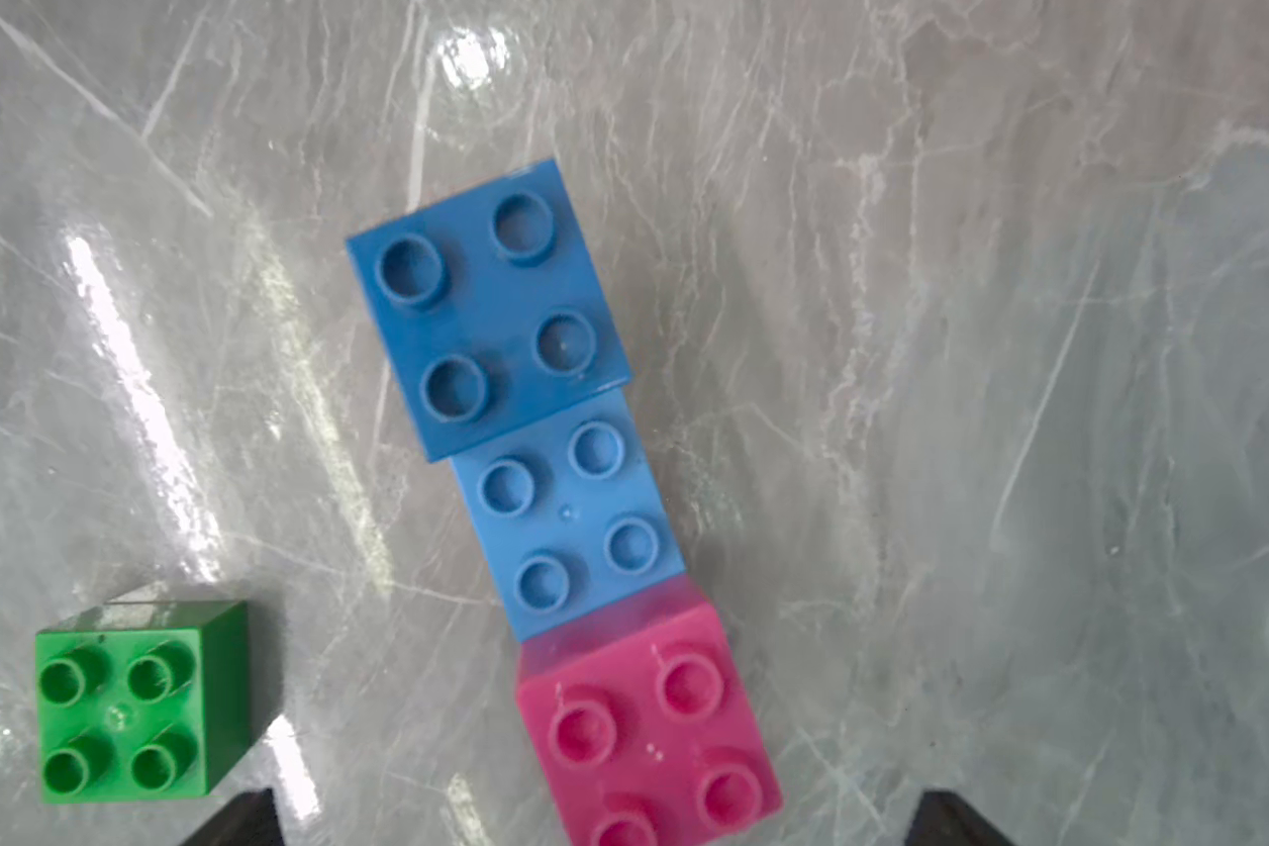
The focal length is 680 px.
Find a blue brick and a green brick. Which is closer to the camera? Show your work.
Blue brick: pixel (479, 276), depth ≈ 9.6 cm
Green brick: pixel (141, 668), depth ≈ 13.1 cm
Depths: 9.6 < 13.1
Answer: blue brick
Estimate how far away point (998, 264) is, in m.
0.16
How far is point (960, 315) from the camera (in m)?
0.16
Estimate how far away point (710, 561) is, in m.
0.16
